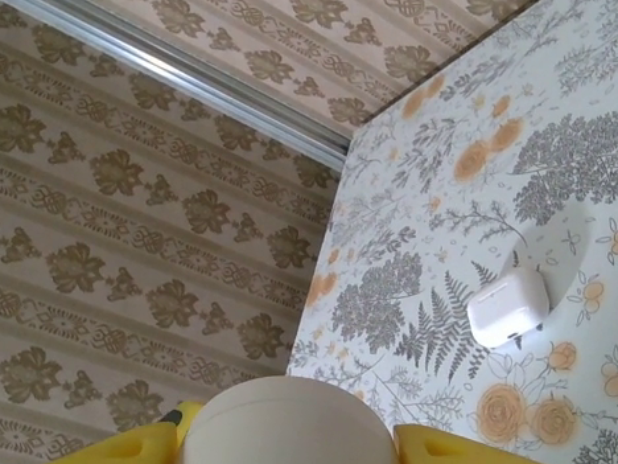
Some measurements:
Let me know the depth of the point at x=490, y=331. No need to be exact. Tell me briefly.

Somewhere near 36 cm.

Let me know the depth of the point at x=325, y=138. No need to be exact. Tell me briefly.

Somewhere near 83 cm.

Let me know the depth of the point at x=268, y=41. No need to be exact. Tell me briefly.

Somewhere near 69 cm.

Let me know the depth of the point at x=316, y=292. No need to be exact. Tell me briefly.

Somewhere near 68 cm.

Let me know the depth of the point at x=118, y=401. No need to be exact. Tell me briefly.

Somewhere near 64 cm.

